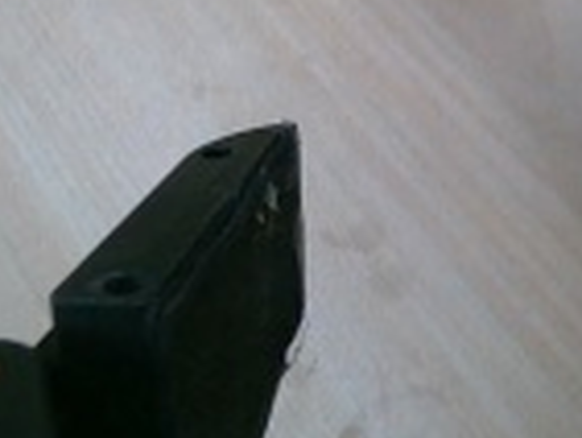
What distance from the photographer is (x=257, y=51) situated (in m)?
0.184

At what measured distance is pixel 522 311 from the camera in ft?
0.551

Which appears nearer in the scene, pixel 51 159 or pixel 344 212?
pixel 344 212

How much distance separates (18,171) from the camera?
0.664ft

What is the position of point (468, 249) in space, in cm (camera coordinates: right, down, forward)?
(3.4, 0.6, 17.1)

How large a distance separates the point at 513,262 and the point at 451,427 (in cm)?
3.4

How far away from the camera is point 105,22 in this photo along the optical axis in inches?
7.69

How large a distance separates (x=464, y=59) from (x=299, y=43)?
0.034m

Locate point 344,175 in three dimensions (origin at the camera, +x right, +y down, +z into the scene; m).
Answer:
(0.011, -0.008, 0.179)

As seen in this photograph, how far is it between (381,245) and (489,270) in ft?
0.070

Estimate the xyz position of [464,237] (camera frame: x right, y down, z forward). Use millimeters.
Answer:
(33, 4, 171)

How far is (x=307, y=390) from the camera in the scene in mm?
183

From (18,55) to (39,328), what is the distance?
0.184 ft

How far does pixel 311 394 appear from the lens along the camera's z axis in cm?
18.3

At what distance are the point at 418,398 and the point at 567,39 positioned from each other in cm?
7.4

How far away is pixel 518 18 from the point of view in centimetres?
16.6

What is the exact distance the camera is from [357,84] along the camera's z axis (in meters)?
0.177

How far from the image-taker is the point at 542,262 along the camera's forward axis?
16.6 cm

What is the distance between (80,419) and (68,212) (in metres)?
0.130
